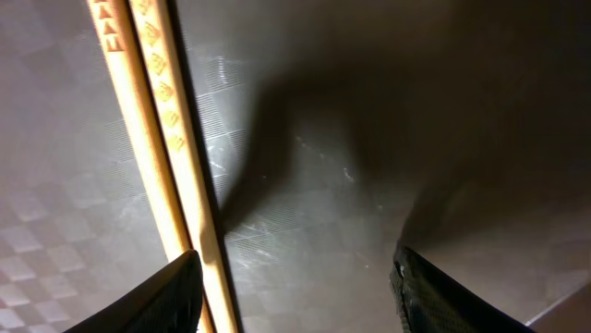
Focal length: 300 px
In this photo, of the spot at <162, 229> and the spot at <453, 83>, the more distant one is the spot at <162, 229>.
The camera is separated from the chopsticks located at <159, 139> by 9 cm.
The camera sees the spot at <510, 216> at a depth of 9 cm.
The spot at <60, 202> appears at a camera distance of 11 cm.
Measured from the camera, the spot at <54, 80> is 9 cm away.
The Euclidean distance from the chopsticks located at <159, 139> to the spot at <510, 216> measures 11 cm.
